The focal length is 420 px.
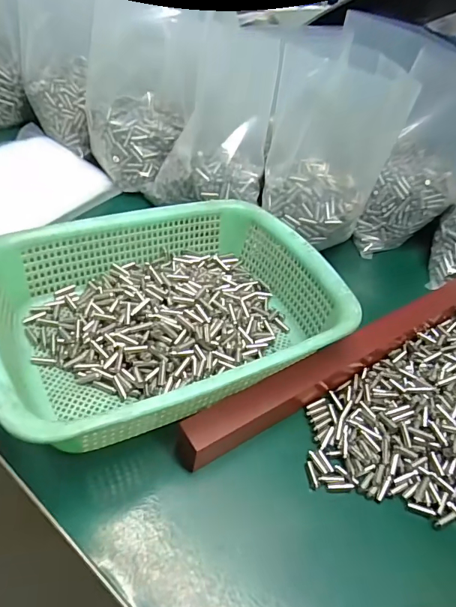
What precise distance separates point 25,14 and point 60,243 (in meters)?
0.35

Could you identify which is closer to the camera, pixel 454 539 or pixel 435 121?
pixel 454 539

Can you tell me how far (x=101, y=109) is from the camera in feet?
1.76

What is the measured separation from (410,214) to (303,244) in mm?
190

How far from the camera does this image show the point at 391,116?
0.47 meters

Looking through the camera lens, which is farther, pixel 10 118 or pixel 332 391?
pixel 10 118

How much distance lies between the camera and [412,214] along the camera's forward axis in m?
0.53

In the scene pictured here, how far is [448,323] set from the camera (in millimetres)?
470

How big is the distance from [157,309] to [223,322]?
0.06 metres

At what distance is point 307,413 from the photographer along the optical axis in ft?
1.23

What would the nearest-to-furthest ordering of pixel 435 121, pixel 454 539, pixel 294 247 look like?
1. pixel 454 539
2. pixel 294 247
3. pixel 435 121

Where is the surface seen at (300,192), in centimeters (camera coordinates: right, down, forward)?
(8.2, -12.6, 47.7)

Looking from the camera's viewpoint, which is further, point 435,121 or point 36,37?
point 36,37

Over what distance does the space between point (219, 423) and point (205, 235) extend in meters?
0.23

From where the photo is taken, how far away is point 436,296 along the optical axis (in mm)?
460

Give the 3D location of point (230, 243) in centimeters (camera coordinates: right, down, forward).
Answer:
(0.3, -6.9, 48.8)

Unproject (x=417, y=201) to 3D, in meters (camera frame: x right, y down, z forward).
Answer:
(0.231, -0.124, 0.516)

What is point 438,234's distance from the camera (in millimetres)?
542

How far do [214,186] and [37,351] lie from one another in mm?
262

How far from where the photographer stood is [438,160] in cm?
53.5

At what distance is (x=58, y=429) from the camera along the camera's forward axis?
24.9 cm

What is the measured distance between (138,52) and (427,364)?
503 mm

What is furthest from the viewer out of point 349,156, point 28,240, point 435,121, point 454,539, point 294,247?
point 349,156
